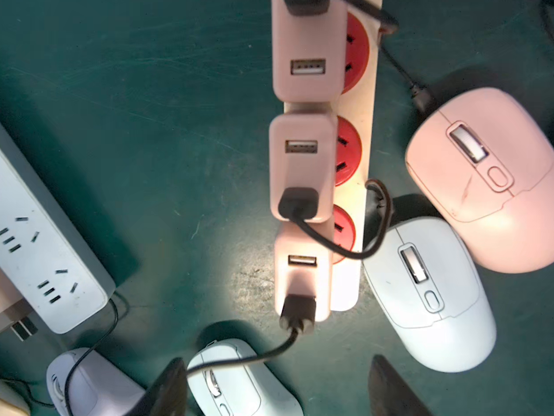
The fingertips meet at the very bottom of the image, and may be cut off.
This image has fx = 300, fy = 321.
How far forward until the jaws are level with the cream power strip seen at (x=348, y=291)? 87 mm.
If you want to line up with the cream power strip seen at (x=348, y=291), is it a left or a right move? Right.
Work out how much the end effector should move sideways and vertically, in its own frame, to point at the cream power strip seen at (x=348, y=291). Right by 44 mm, down by 38 mm.
